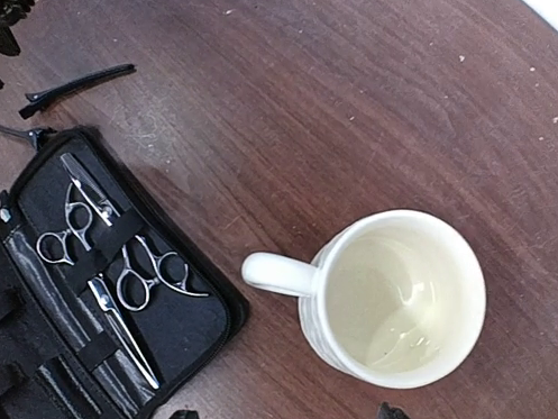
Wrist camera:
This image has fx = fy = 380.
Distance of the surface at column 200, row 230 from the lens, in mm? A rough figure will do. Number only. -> 272
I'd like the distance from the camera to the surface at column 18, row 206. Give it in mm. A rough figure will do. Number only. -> 272
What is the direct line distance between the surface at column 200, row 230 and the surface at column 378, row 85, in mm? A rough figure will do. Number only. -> 189
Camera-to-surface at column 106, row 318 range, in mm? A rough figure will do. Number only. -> 246
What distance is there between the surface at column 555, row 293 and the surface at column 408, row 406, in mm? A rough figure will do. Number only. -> 159
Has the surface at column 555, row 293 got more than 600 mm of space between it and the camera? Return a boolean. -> False
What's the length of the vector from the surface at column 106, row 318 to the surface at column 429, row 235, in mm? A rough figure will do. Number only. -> 220
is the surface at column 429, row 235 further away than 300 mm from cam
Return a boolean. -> False
